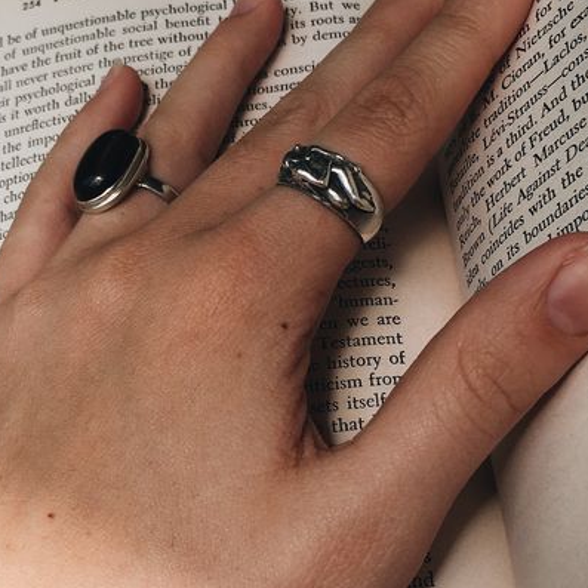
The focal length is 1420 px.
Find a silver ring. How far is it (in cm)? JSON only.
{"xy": [335, 187], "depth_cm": 27.1}
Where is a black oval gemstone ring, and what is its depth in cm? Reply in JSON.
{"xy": [116, 172], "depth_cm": 29.6}
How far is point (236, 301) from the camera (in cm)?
26.4
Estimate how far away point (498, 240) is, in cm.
27.8
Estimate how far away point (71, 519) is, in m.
0.255
